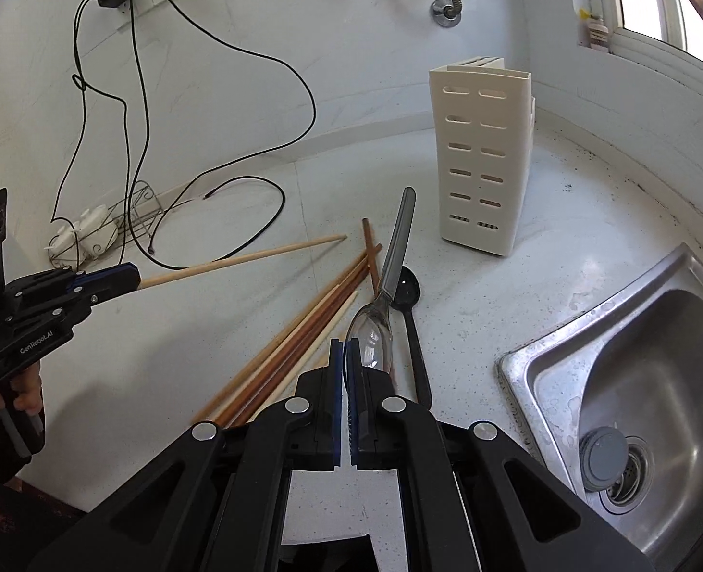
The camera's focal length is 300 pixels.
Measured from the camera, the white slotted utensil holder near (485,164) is 20.5 cm away.
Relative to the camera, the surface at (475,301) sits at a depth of 23.8 cm.
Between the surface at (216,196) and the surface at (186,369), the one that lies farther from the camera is the surface at (216,196).
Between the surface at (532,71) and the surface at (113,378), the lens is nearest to the surface at (113,378).
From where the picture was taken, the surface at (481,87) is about 16.0 cm away.
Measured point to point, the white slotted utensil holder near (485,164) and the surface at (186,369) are 32.0 cm apart.
